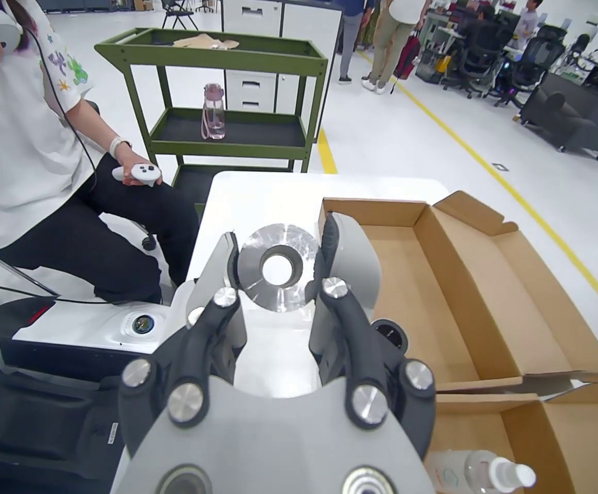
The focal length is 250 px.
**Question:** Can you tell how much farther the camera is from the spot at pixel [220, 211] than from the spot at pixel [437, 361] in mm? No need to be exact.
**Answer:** 159

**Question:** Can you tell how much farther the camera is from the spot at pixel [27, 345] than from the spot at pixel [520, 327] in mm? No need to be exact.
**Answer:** 146

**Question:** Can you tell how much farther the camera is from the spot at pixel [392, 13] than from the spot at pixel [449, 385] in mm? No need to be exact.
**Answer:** 1940

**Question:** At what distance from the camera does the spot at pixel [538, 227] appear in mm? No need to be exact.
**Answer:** 1494

